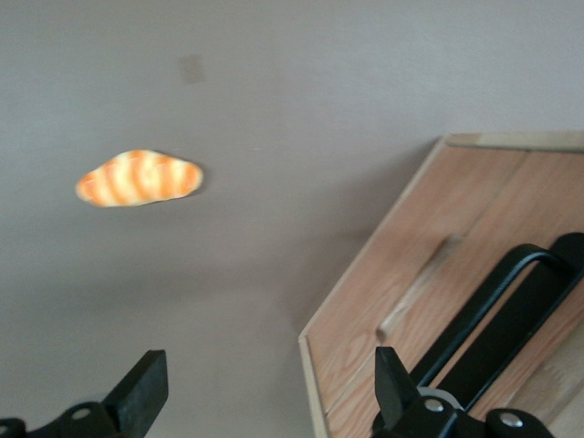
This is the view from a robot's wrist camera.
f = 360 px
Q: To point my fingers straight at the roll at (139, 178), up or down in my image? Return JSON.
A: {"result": "up"}
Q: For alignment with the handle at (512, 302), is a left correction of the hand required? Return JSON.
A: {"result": false}
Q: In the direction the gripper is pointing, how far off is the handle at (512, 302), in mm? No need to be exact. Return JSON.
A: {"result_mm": 60}
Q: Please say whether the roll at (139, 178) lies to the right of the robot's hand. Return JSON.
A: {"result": false}
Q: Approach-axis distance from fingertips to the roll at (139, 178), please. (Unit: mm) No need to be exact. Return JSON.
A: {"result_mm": 244}
